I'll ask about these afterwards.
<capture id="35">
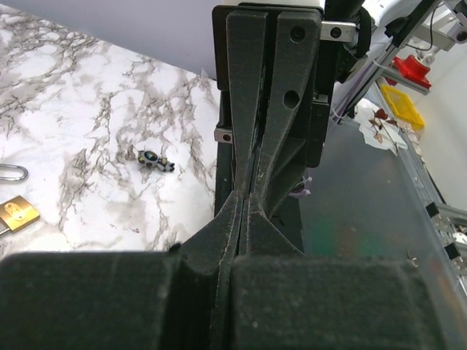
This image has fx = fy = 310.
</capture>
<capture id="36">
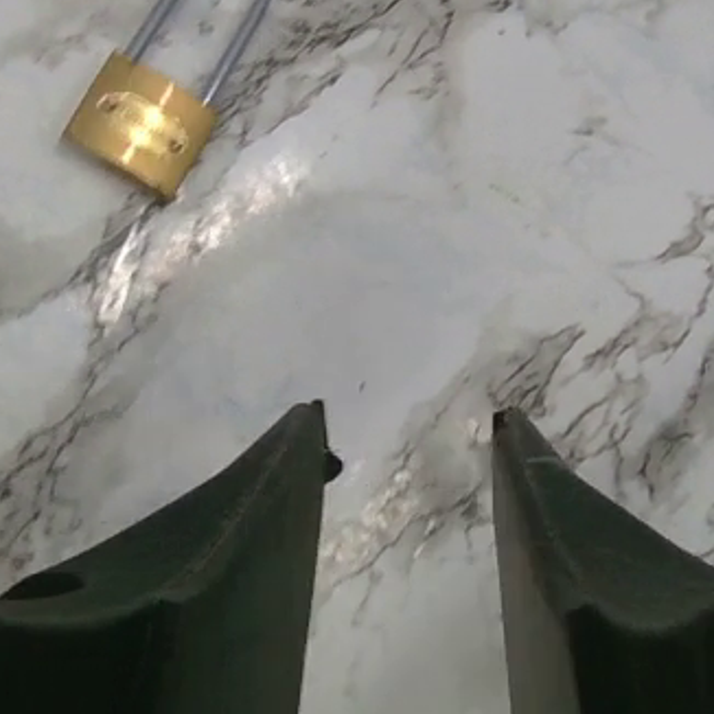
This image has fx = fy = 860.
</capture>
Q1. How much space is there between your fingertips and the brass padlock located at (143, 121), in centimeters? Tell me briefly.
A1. 11.5 centimeters in a straight line.

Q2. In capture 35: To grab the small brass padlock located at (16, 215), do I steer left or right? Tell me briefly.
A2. That's left.

